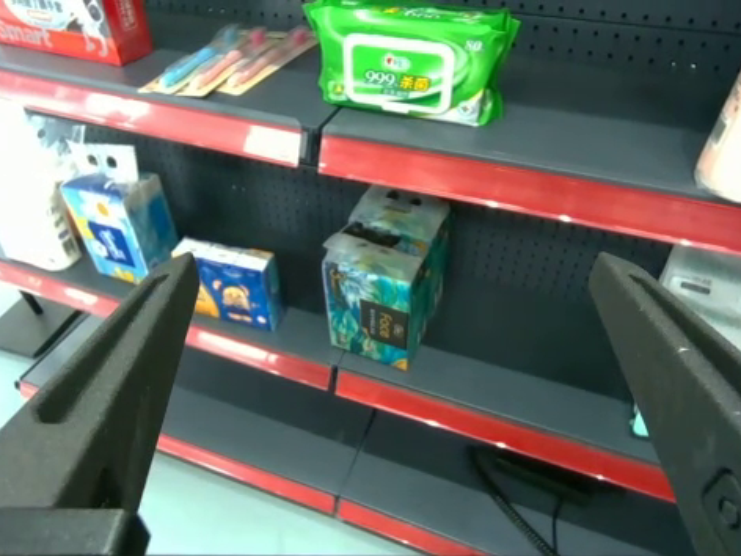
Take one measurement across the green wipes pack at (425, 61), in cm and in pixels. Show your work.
True size: about 17.6 cm
Edge pixels: (323, 52), (496, 68)
Size in the image = sqrt((496 - 323)^2 + (68 - 52)^2) = 174 px
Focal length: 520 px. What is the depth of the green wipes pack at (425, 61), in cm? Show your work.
Depth = focal length * true size / size in the image = 520 * 17.6 / 174 = 52.6 cm
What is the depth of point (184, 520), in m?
1.025
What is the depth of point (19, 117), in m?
0.746
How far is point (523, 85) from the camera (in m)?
0.615
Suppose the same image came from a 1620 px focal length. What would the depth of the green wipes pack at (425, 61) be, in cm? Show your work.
Depth = focal length * true size / size in the image = 1620 * 17.6 / 174 = 163.9 cm
